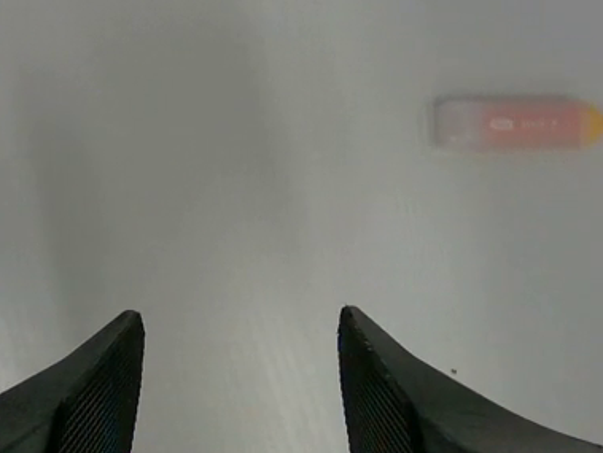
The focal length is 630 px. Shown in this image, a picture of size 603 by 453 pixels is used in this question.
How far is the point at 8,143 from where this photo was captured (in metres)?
0.230

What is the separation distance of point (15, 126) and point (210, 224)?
86 millimetres

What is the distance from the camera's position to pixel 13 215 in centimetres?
23.1

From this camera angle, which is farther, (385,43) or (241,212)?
(385,43)

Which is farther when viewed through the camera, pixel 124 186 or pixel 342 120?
pixel 342 120

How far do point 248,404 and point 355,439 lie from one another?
149mm

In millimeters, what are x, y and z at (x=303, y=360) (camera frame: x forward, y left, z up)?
(275, 0, -59)

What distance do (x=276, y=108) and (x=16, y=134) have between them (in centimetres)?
10.6

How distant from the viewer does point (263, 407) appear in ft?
0.879

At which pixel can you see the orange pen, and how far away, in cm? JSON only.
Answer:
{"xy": [521, 123], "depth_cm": 30.2}

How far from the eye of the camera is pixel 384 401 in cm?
9.9

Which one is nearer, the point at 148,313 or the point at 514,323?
the point at 148,313

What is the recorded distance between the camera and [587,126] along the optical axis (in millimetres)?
315

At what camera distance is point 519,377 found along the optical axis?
31.6cm

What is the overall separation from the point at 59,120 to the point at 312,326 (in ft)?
0.449

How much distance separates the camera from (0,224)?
229mm

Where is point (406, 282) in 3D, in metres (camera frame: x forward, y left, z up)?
(0.293, -0.048, -0.026)

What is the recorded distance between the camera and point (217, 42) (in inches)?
10.24
